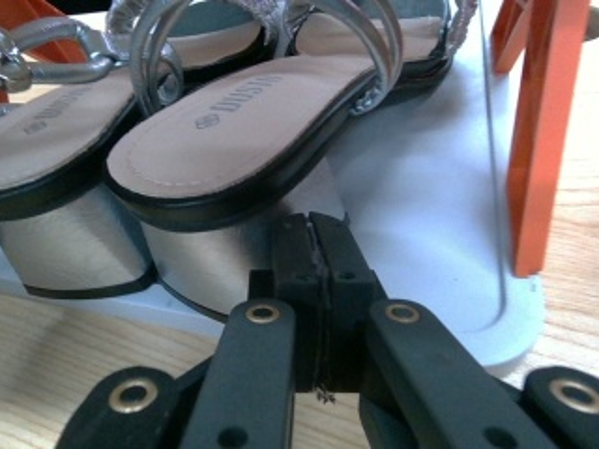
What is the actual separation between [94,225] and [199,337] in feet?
0.16

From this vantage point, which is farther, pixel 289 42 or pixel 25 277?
pixel 289 42

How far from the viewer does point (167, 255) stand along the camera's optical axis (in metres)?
0.11

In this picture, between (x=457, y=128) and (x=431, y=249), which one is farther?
(x=457, y=128)

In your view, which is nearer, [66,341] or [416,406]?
[416,406]

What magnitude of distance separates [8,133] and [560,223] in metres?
0.18

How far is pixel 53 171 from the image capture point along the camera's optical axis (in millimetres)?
102

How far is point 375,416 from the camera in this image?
72 mm

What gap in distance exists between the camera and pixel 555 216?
0.482 ft

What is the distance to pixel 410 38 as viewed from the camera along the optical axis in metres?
0.19

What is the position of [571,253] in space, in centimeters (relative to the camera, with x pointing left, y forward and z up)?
(-8.7, 13.7, -0.9)

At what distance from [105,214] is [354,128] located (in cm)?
11.2

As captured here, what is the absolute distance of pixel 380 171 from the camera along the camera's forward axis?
0.531ft

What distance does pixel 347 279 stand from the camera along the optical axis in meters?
0.07

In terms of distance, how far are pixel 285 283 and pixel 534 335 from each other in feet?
0.25

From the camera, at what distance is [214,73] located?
0.20 meters

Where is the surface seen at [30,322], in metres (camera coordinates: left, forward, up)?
(0.102, 0.147, -0.037)

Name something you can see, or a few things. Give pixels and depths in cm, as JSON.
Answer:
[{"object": "orange rack post", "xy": [541, 131], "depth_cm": 11.1}]
